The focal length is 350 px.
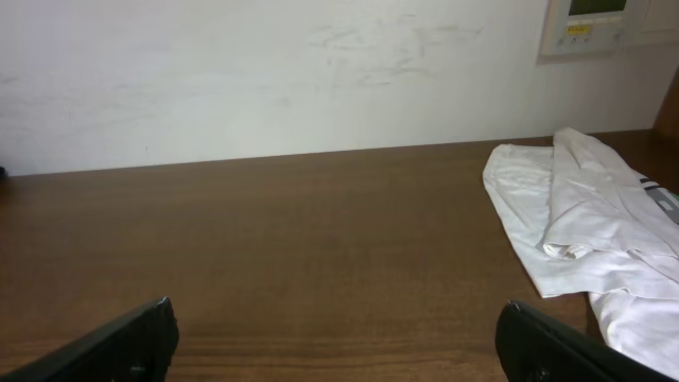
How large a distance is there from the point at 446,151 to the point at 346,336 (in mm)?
400

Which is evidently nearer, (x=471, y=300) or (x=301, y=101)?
(x=471, y=300)

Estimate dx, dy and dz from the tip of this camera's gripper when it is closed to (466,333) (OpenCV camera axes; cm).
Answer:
(10.6, 8.3, 18.5)

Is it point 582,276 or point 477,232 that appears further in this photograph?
point 477,232

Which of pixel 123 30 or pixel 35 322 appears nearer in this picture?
pixel 35 322

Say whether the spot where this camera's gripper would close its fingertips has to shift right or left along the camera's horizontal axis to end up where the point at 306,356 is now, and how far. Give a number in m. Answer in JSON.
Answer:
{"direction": "left", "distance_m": 0.024}

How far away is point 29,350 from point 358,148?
19.78 inches

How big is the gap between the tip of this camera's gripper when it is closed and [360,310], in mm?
228

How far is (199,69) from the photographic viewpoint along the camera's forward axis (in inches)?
21.87

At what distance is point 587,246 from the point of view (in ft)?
1.118

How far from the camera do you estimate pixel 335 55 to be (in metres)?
0.551

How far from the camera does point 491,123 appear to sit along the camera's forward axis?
613mm

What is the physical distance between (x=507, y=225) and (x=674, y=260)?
0.467 ft

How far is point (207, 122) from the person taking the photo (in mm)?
600

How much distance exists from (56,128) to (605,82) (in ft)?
3.129

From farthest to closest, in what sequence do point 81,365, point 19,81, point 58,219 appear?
point 19,81
point 58,219
point 81,365

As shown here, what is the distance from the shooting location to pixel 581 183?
0.462m

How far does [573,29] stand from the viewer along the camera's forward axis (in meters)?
0.539

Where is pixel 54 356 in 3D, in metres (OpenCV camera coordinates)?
(-0.050, 0.030, 0.061)

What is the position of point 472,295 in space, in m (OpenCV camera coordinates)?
(0.124, 0.097, 0.313)

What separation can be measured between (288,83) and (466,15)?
298mm

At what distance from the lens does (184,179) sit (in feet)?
1.901

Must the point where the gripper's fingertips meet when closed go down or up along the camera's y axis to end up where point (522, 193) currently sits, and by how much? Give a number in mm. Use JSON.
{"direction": "up", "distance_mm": 30}

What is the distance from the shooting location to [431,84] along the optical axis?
577 mm

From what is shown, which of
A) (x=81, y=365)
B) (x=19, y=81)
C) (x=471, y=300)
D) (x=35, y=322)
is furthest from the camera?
(x=19, y=81)

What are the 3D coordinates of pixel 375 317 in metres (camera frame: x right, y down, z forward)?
(0.034, 0.112, 0.301)

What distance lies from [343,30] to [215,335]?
0.458 m
